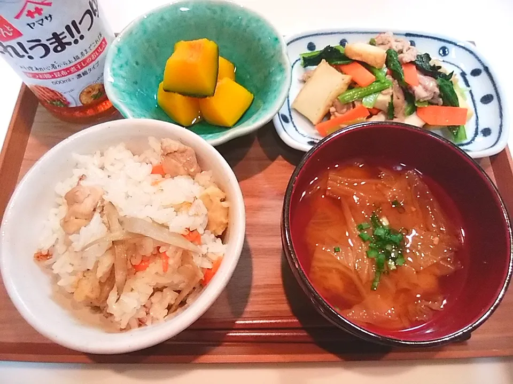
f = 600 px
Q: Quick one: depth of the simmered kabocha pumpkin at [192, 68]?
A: 364 mm
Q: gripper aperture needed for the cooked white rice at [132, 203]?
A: 102 mm
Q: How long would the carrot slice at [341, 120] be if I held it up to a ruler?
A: 37 mm
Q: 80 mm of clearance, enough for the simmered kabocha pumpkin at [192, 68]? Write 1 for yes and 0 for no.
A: 1
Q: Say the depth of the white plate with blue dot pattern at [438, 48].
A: 447 mm
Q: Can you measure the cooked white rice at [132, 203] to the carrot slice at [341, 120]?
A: 165 mm
